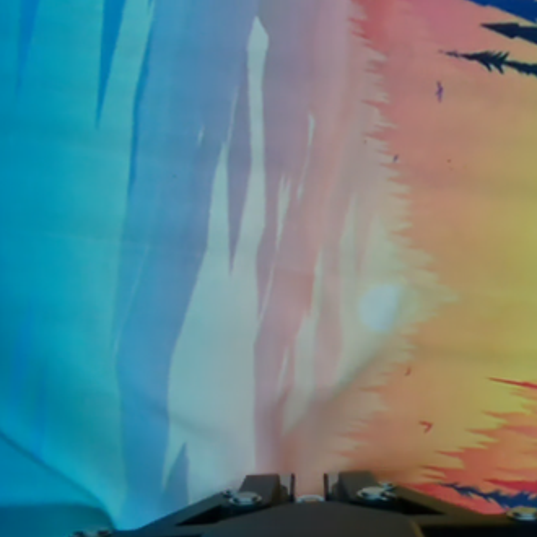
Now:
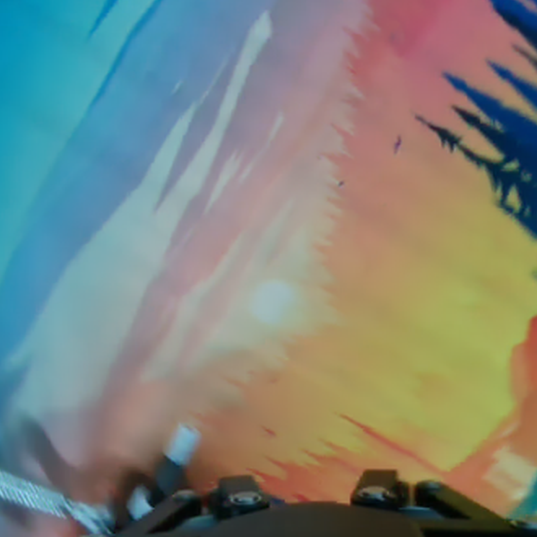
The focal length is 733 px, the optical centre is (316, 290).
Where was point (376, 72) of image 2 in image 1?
[389, 29]
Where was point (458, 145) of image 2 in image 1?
[505, 63]
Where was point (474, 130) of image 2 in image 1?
[517, 40]
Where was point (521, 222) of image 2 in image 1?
out of view
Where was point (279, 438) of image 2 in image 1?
[441, 433]
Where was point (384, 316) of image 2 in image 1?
[500, 272]
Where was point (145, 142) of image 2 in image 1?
[192, 205]
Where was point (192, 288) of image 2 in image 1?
[296, 325]
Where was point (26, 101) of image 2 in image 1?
[69, 216]
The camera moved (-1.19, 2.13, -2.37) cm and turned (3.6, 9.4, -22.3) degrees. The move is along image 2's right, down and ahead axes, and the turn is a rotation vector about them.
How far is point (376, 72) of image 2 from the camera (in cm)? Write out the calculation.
Same point in image 1: (389, 29)
Lens distortion: small
Corrected for the turn = (389, 29) rotated by (-3.6, -9.4, 22.3) degrees = (353, 105)
Shift in y = 105 - 72 = 33 px
Pixels from centre = 105 - 290 = -185 px
Depth = (focal length * move down - pixels from centre * move ahead) / shift = (733 * 2.13 - (-185) * (-2.37)) / 33 = (1561.29 - 438.45) / 33 = 1122.84 / 33 = 34.0 cm
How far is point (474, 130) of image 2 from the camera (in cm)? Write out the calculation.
Same point in image 1: (517, 40)
Lens distortion: small
Corrected for the turn = (517, 40) rotated by (-3.6, -9.4, 22.3) degrees = (459, 165)
Shift in y = 165 - 130 = 35 px
Pixels from centre = 165 - 290 = -125 px
Depth = (focal length * move down - pixels from centre * move ahead) / shift = (733 * 2.13 - (-125) * (-2.37)) / 35 = (1561.29 - 296.25) / 35 = 1265.04 / 35 = 36.1 cm
